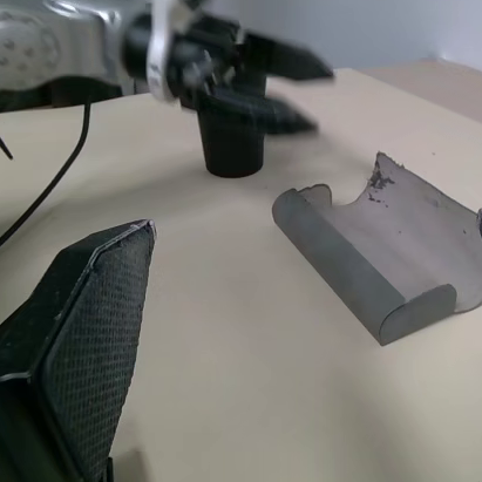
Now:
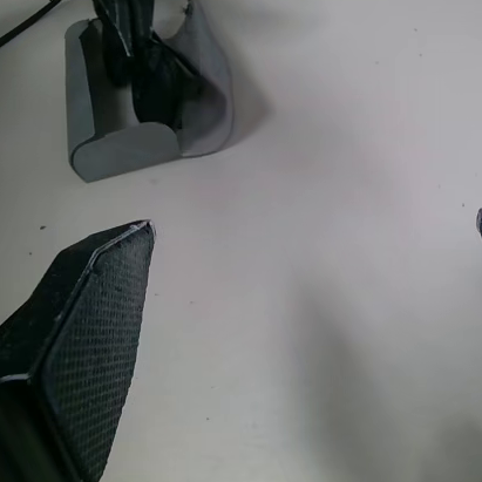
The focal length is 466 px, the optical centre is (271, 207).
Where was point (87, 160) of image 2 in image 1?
hidden
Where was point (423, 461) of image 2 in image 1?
out of view
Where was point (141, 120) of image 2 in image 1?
hidden
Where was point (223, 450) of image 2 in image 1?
out of view
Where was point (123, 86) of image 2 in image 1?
hidden
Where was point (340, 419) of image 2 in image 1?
out of view
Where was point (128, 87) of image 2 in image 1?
hidden
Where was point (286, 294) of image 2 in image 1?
out of view
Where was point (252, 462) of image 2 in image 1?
out of view
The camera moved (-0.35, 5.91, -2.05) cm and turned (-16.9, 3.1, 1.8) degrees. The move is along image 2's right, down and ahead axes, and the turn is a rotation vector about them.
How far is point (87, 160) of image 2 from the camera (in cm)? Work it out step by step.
Match in image 1: hidden, so can't triangulate
Depth by eye ≈ 25.5 cm
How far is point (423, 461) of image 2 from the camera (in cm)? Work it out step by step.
Match in image 1: out of view, so can't triangulate
Depth by eye ≈ 16.2 cm
